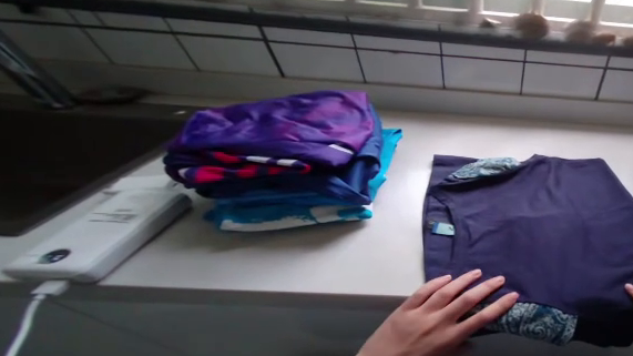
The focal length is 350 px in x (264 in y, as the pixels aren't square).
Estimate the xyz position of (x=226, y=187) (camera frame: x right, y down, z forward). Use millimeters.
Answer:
(-82, 15, 476)

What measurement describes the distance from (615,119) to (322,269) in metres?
0.662

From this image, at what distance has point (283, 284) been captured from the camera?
42.2cm

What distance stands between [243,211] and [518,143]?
1.517ft

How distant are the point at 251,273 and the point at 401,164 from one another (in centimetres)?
31.9

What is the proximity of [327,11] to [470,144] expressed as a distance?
353 mm

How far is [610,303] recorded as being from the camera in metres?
0.249

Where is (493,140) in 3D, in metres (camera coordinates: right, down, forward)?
(0.307, -0.110, 0.651)

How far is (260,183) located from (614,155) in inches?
20.59

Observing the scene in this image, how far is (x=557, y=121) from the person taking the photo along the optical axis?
2.150ft

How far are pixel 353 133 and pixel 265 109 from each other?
13.4cm

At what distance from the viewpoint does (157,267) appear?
1.606 feet

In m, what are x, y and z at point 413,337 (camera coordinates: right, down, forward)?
(0.068, 0.183, 0.298)

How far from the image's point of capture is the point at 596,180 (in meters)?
0.399

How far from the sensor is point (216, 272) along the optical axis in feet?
1.507

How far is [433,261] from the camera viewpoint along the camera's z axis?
372 millimetres

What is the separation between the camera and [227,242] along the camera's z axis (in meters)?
0.490

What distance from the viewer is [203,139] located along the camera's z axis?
50.7 centimetres
